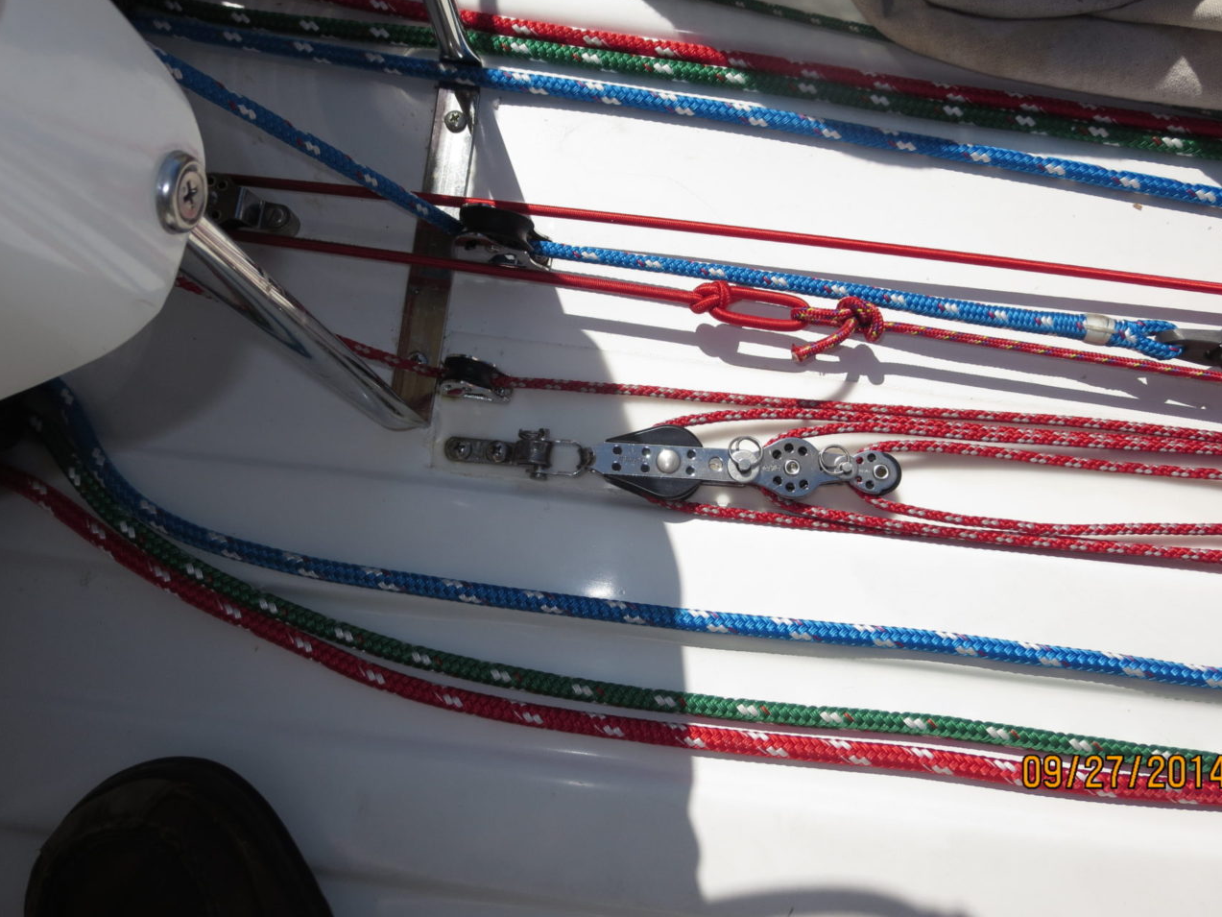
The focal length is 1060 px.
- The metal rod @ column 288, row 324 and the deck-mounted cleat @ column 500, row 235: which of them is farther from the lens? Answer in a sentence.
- For the metal rod @ column 288, row 324 versus the deck-mounted cleat @ column 500, row 235, the deeper object is the deck-mounted cleat.
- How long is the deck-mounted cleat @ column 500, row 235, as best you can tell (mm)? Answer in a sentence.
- The object referred to as the deck-mounted cleat @ column 500, row 235 is roughly 36mm long.
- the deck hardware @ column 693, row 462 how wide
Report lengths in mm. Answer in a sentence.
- Width-wise, the deck hardware @ column 693, row 462 comes in at 23mm.
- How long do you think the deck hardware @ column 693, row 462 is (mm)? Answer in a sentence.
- In the real world, the longest dimension of the deck hardware @ column 693, row 462 is about 167mm.
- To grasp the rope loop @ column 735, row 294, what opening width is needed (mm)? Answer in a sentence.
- The rope loop @ column 735, row 294 measures 15mm across.
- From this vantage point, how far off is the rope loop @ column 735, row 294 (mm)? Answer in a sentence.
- The rope loop @ column 735, row 294 has a depth from the camera of 401mm.
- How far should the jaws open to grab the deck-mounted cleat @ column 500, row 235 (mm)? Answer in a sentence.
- The real width of the deck-mounted cleat @ column 500, row 235 is roughly 20mm.
